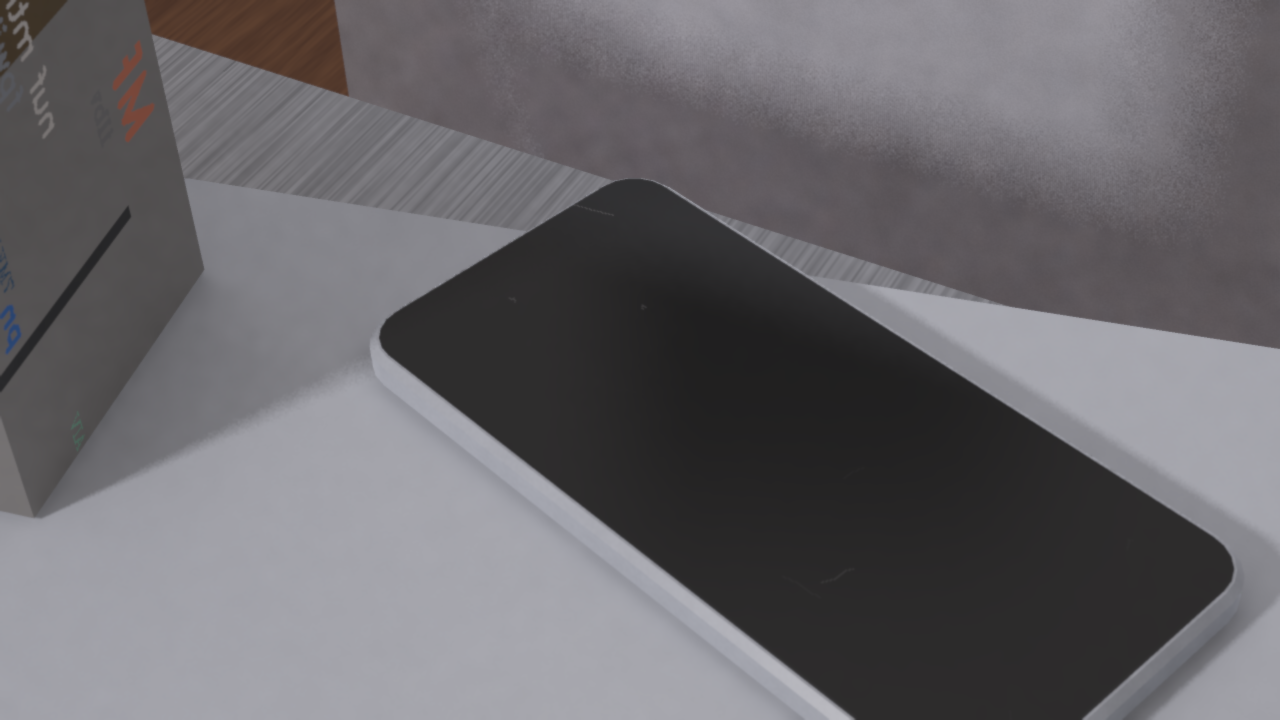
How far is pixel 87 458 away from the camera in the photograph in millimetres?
400

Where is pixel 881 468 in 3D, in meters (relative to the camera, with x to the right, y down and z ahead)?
(0.043, 0.019, 0.380)

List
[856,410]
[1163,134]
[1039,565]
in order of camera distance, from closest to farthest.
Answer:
[1039,565] < [856,410] < [1163,134]

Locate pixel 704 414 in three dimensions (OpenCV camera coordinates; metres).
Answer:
(0.012, 0.010, 0.392)

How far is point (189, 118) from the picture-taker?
0.48 metres

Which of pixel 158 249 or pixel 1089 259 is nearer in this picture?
pixel 158 249

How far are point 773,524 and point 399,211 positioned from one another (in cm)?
12.4

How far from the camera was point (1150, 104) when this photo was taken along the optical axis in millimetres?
764

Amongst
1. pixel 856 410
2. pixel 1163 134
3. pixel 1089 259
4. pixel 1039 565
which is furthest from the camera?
pixel 1089 259

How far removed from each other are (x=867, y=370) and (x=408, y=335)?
0.09 meters

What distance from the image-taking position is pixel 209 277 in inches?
17.19

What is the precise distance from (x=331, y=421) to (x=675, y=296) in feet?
0.23

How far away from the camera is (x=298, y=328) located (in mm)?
424

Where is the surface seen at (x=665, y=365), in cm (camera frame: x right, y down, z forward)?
(0.5, 0.1, 40.1)

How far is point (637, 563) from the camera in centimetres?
36.7

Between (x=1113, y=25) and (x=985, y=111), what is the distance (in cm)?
6.8

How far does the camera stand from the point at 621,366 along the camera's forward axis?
40.2 cm

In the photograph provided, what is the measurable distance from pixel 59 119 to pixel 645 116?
0.53 m

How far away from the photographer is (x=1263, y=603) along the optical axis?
36.6cm

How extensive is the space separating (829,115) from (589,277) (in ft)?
1.43

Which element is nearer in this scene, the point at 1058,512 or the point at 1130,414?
the point at 1058,512

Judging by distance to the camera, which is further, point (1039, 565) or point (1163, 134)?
point (1163, 134)

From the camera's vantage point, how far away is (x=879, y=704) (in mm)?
342
